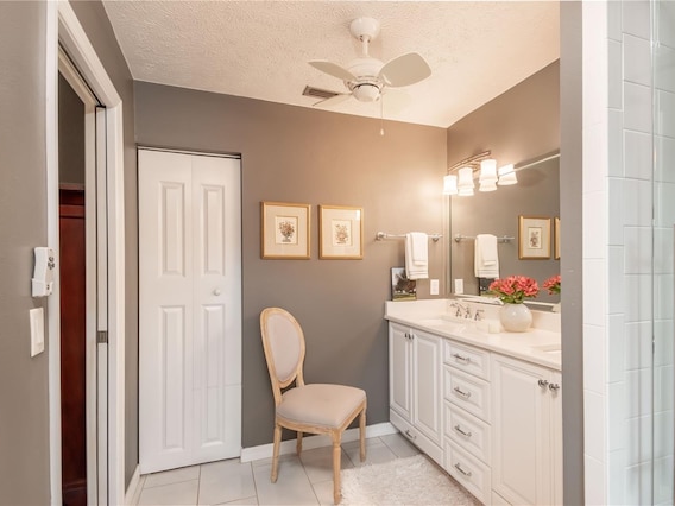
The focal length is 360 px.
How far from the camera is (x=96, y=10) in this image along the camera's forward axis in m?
1.52

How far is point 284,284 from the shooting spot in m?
2.58

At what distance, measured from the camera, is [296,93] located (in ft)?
8.08

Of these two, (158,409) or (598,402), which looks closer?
(598,402)

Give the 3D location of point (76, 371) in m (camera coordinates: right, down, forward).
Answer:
(-1.28, 0.58, 1.78)

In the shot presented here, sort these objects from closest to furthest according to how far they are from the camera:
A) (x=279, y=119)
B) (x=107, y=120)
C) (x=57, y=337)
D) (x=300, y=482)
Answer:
1. (x=57, y=337)
2. (x=107, y=120)
3. (x=300, y=482)
4. (x=279, y=119)

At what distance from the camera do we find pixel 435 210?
3.03 meters

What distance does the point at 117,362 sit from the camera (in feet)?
5.81

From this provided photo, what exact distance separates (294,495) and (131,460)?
98 cm

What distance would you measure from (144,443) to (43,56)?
2271mm

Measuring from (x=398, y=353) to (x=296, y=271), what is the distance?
38.9 inches

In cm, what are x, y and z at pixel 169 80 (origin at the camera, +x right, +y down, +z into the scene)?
(-108, -111, 231)

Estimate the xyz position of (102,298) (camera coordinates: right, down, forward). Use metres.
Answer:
(-1.16, 0.23, 1.78)

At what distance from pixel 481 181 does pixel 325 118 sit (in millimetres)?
1253

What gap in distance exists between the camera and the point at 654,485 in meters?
1.09

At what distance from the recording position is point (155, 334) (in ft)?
7.79

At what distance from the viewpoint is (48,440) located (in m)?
1.00

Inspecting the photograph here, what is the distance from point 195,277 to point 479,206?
6.95 ft

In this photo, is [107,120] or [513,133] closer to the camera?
[107,120]

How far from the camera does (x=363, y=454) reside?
7.89 feet

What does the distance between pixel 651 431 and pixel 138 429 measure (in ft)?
8.65

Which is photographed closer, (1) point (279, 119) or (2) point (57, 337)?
(2) point (57, 337)

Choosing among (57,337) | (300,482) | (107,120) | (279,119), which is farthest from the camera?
(279,119)
